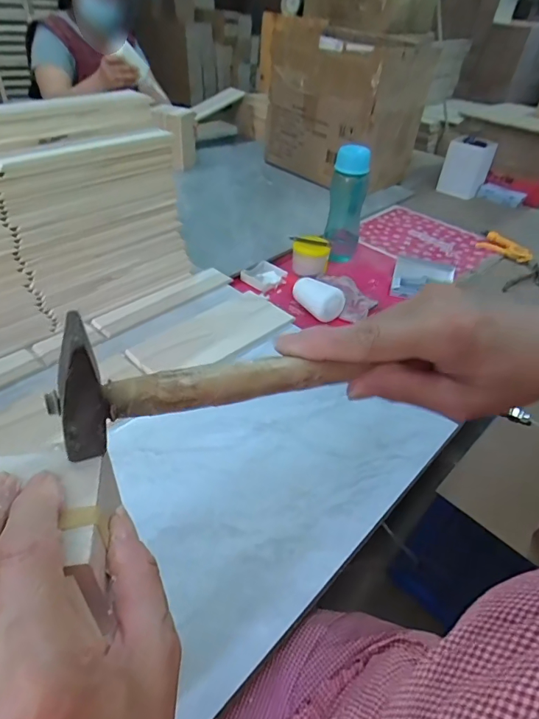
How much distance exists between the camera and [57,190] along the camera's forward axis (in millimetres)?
597

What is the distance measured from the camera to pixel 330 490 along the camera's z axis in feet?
1.71

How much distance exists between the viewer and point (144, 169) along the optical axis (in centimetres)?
68.1

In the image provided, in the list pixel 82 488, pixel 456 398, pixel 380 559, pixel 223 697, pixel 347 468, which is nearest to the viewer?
pixel 82 488

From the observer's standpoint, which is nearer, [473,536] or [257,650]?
[257,650]

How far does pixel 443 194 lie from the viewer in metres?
1.34

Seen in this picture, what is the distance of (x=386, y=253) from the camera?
3.425ft

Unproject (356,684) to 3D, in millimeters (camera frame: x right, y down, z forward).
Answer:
(87, 323, 427)

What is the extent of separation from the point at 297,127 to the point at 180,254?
72.3 cm

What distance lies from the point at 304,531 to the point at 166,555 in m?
0.15

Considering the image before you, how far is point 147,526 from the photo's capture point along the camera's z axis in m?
0.47

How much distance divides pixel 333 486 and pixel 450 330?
356 millimetres

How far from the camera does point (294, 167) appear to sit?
4.518 feet

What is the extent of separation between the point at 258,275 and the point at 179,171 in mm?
582

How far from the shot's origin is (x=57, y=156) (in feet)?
1.87

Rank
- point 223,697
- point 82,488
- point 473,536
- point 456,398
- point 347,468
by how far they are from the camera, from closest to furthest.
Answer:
1. point 82,488
2. point 456,398
3. point 223,697
4. point 347,468
5. point 473,536

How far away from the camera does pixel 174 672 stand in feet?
0.57

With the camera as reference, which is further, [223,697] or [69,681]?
[223,697]

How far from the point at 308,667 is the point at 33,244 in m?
0.64

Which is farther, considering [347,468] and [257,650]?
[347,468]

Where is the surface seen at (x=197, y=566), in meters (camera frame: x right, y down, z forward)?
(-0.075, 0.214, 0.445)

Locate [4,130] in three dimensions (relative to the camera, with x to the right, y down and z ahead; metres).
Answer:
(-0.350, -0.303, 0.567)

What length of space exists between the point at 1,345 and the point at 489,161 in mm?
1380
